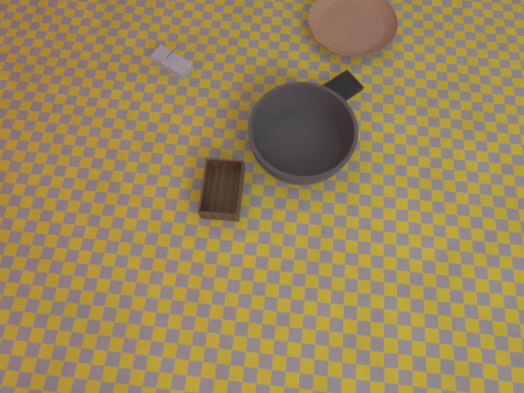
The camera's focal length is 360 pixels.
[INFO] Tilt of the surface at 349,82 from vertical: 90°
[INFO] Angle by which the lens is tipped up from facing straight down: 19°
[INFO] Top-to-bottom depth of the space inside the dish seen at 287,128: 41mm
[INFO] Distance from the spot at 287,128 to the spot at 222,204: 141mm
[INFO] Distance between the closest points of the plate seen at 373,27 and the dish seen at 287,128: 84mm
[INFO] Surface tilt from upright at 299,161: 90°
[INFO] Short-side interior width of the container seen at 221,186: 45mm
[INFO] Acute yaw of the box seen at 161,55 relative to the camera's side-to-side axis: 34°
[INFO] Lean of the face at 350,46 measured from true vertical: 90°
